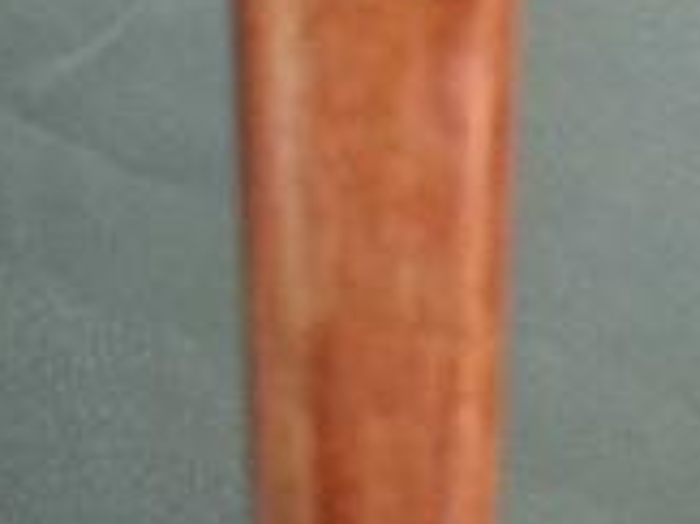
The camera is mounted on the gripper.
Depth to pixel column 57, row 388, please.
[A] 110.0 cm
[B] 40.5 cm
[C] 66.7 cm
B
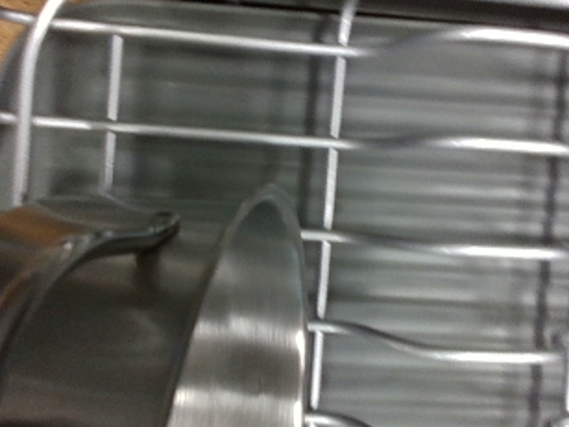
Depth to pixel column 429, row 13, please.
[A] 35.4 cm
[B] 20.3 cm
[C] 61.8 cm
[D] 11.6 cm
B
